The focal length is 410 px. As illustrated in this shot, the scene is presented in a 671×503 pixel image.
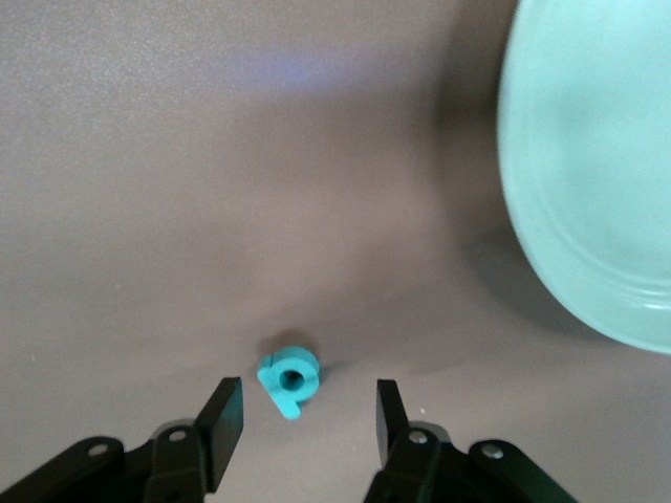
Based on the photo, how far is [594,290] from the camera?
0.507 ft

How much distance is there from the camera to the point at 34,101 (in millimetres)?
134

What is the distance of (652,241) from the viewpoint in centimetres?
15.9

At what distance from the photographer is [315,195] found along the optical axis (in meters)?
0.151

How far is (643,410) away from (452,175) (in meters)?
0.159

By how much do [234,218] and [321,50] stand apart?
0.066m

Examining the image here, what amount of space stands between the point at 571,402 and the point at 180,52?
0.224m

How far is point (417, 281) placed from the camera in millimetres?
166

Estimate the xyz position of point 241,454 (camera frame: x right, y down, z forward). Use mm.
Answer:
(-48, 99, 199)

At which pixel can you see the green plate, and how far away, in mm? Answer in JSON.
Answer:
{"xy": [588, 177], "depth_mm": 148}

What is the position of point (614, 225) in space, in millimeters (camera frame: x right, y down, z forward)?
(107, -11, 155)

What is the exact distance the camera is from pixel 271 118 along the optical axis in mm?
140

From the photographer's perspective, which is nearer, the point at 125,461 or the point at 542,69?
the point at 125,461

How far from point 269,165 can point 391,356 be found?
0.321 feet

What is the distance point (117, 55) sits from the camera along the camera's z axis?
130 millimetres

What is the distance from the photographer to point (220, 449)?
13.1 centimetres

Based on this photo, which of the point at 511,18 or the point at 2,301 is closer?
the point at 511,18

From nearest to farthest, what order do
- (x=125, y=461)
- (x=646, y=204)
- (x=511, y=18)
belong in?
(x=125, y=461)
(x=511, y=18)
(x=646, y=204)
